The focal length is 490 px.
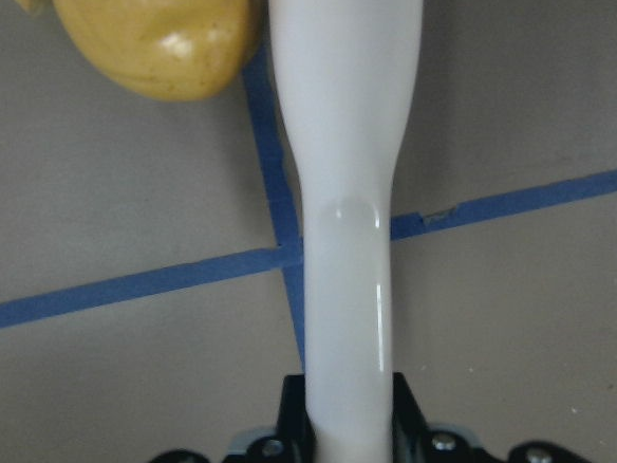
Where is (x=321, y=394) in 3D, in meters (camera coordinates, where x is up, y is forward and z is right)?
(-0.043, 0.130, 0.003)

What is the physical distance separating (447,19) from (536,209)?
3.37 inches

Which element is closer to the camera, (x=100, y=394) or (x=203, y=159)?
(x=203, y=159)

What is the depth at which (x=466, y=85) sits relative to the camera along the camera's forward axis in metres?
0.184

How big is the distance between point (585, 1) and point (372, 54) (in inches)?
4.48

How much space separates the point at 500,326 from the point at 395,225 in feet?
0.234

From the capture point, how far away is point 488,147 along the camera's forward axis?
19.3 centimetres

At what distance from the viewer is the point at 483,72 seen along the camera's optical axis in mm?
183

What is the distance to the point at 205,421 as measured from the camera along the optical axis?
212mm

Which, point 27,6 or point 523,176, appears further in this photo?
point 523,176

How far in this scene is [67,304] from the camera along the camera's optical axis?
187 millimetres

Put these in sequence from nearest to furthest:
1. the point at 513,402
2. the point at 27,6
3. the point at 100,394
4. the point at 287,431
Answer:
the point at 287,431 < the point at 27,6 < the point at 100,394 < the point at 513,402

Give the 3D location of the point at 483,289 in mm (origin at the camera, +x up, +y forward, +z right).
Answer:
(-25, 212, 75)

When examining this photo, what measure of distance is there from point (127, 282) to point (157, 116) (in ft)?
0.210

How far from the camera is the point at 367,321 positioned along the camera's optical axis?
0.129 metres

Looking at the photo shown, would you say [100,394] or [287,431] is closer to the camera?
[287,431]

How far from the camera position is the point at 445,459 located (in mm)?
107

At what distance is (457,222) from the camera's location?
0.658ft

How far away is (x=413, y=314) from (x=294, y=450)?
10.9 cm

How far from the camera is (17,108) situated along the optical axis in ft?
0.535

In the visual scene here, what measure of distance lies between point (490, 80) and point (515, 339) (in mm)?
116

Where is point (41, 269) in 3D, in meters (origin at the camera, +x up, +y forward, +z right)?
(-0.014, 0.181, -0.099)

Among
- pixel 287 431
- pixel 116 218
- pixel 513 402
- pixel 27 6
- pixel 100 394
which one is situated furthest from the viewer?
pixel 513 402
